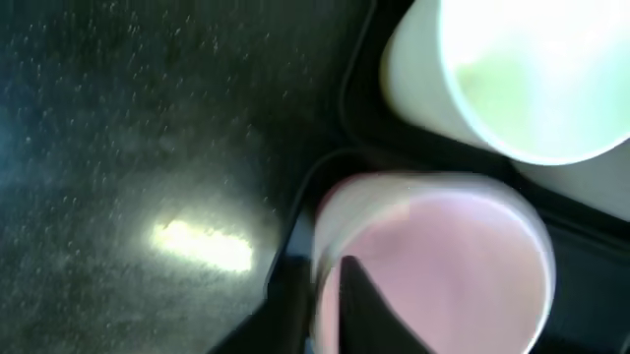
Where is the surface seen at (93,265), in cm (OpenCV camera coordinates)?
(-11.0, 4.5, 16.2)

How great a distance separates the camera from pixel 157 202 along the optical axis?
0.161m

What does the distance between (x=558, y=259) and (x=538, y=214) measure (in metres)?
0.035

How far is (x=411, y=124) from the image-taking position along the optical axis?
6.47 inches

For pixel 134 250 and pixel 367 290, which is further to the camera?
pixel 134 250

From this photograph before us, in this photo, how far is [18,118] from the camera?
0.148 metres

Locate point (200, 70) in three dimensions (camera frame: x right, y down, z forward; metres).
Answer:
(-0.052, -0.052, 0.155)

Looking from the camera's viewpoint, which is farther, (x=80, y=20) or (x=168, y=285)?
(x=168, y=285)

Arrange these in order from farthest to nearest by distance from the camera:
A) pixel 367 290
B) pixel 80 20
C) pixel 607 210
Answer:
pixel 607 210, pixel 80 20, pixel 367 290

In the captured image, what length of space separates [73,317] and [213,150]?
0.114 metres

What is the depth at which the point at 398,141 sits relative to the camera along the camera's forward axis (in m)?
0.170

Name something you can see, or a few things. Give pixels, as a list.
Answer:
- pink cup [443,265]

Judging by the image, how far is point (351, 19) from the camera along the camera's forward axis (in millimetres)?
158

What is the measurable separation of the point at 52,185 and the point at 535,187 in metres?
0.257

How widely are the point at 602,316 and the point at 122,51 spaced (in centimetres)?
32.1

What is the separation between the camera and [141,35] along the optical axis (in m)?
0.150

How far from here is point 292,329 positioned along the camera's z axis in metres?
0.061

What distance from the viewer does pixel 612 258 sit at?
197mm
